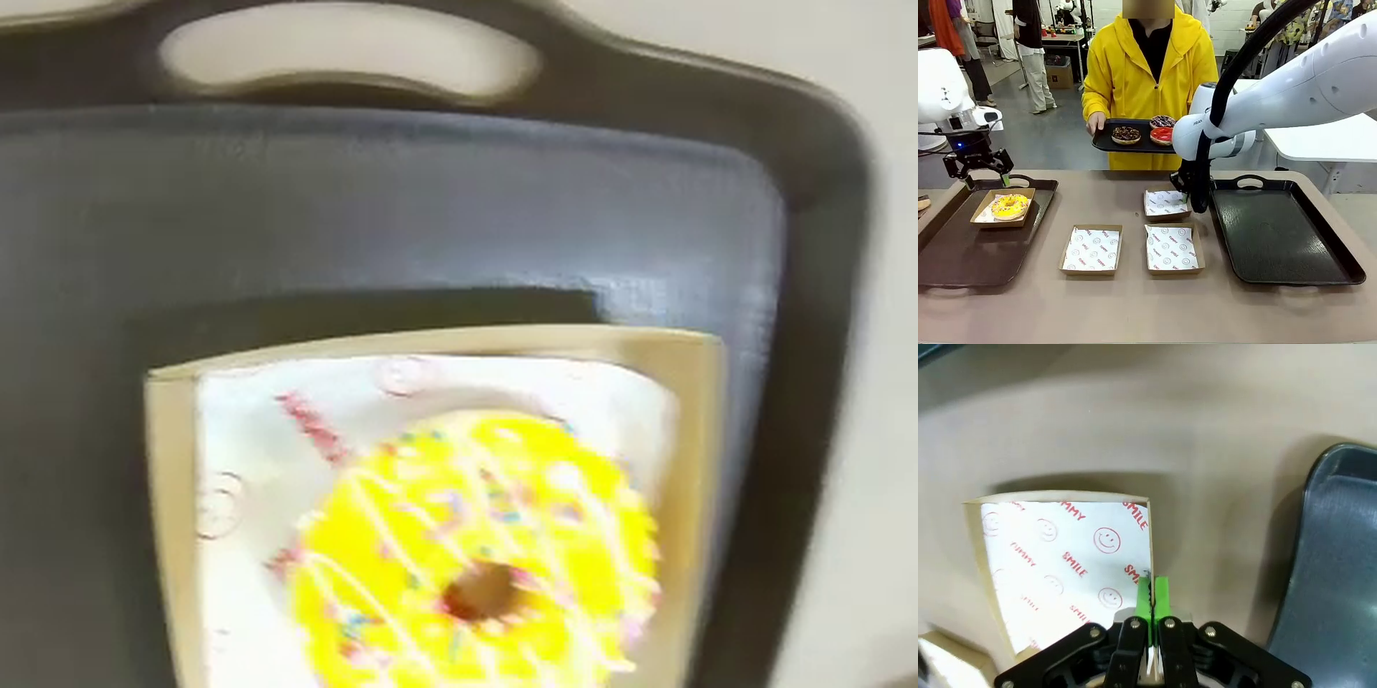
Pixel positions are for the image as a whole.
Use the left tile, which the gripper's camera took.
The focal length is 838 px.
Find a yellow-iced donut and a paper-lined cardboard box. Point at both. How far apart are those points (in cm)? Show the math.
Yellow-iced donut: pixel (477, 573), depth ≈ 19.8 cm
Paper-lined cardboard box: pixel (686, 503), depth ≈ 20.8 cm
Difference in the image plane ≈ 5.9 cm
Depth difference = 20.8 - 19.8 = 1.0 cm
Straight-line distance = √(difference in the image plane² + depth difference²) = √(5.9² + 1.0²) = 6.0 cm
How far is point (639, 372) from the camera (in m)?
0.199
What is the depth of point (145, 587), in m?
0.231
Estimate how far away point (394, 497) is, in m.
0.191
